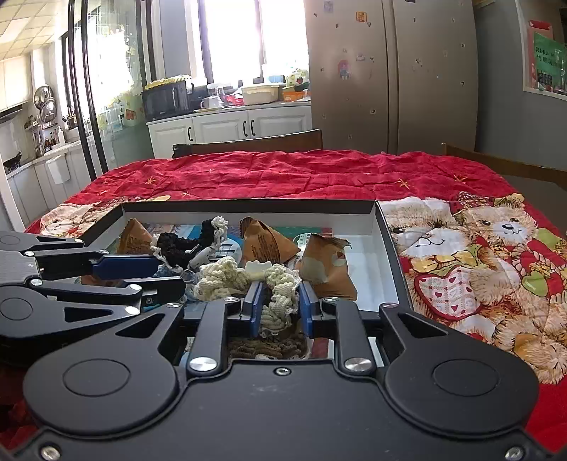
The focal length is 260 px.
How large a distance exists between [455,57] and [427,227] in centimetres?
126.5

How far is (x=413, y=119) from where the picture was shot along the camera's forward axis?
113.4 cm

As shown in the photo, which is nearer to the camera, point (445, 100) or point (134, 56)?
point (445, 100)

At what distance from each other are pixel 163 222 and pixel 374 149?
3.913 ft

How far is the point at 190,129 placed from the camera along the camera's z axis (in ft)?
5.94

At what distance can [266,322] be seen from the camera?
134 millimetres

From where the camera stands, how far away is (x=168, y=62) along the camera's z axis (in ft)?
6.31

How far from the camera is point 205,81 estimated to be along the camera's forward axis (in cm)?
193.6

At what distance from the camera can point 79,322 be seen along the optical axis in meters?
0.08

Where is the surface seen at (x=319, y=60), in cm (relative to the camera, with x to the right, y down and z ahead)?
(18.4, -79.0, 110.8)

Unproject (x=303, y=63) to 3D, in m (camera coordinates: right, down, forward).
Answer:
(0.158, -1.195, 1.725)

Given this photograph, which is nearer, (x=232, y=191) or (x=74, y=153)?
(x=232, y=191)

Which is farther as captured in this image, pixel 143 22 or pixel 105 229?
pixel 143 22

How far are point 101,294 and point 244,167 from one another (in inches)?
15.97

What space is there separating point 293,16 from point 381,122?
128.1 cm

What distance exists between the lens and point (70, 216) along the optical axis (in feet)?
1.28

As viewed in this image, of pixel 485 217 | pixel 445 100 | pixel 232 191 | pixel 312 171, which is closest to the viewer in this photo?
pixel 485 217

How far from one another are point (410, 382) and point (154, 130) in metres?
2.25

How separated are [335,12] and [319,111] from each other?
0.55m

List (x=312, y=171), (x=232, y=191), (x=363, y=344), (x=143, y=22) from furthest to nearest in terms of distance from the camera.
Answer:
(x=143, y=22) → (x=312, y=171) → (x=232, y=191) → (x=363, y=344)

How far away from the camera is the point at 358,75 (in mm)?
1102

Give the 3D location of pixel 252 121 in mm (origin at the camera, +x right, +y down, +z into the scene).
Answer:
(-198, -684, 1695)

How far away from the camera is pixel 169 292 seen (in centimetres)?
15.9
